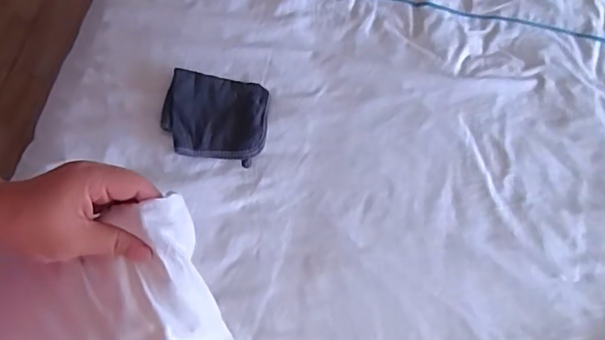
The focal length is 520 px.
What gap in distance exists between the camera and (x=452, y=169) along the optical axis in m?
0.801

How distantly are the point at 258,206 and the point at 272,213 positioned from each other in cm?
2.3

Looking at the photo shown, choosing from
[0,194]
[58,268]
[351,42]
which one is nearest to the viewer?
[0,194]

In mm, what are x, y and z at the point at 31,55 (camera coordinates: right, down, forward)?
(-803, -338, 1410)

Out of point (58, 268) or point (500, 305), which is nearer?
point (58, 268)

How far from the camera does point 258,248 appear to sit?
729mm

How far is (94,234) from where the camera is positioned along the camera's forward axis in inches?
14.47

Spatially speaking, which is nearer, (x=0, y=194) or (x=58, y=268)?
(x=0, y=194)

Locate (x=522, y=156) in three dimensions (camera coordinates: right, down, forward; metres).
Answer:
(0.313, -0.024, 0.822)

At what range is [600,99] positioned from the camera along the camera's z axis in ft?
2.816

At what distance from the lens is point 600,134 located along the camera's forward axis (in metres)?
0.840

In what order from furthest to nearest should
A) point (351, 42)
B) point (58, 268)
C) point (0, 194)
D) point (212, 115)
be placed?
point (351, 42) > point (212, 115) > point (58, 268) > point (0, 194)

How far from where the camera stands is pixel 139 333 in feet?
1.243

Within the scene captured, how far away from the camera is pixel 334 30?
2.732 ft

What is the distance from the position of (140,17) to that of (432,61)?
1.531 feet

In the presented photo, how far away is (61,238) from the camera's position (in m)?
0.351

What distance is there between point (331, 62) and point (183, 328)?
0.516m

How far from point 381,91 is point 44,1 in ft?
3.864

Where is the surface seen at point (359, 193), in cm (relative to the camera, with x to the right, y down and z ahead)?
(7.5, 3.0, 76.2)

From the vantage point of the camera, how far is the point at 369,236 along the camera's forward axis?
748 mm

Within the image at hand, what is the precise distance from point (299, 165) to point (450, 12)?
0.357m

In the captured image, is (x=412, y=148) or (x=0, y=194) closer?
(x=0, y=194)

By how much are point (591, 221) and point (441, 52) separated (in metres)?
0.312
